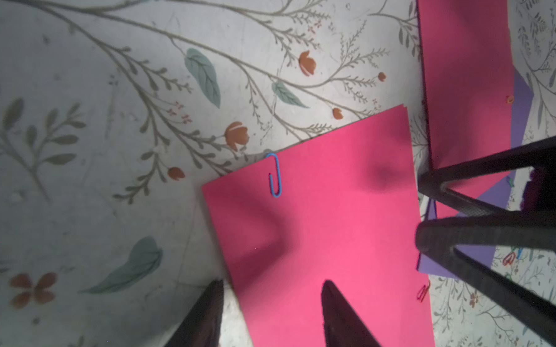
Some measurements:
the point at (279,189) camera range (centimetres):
10.9
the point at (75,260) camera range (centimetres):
7.3
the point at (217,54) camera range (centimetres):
9.0
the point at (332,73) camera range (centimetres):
11.9
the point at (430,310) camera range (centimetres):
18.8
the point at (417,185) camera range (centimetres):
16.7
